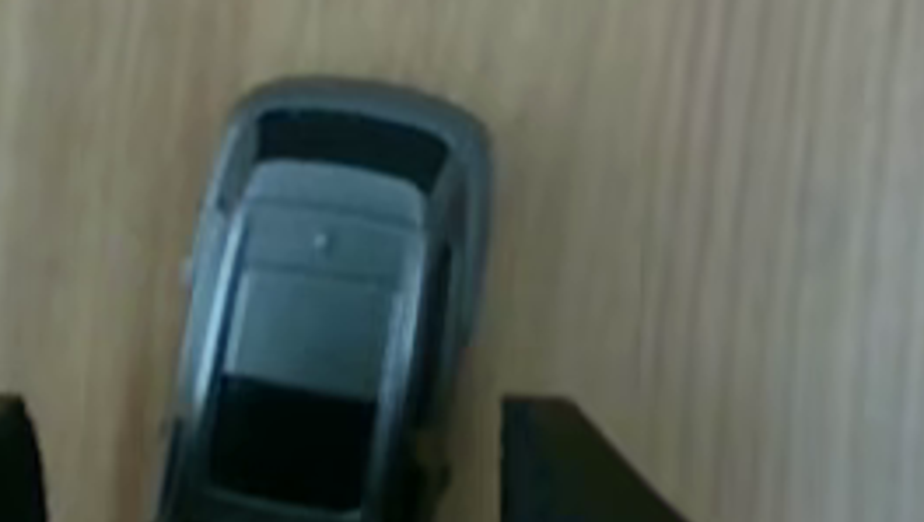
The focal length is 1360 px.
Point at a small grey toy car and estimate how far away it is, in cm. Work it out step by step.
Position in the image: (341, 222)
Opposite edges: (169, 422), (444, 472)
Span in the image = sqrt((444 - 169)**2 + (472 - 422)**2) = 280 px
Real span ~ 2.5 cm
Depth = focal length * real span / span in the image = 1360 * 2.5 / 280 = 12.1 cm
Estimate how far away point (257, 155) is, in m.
0.12
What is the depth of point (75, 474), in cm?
13.7
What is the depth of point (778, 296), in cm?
13.8
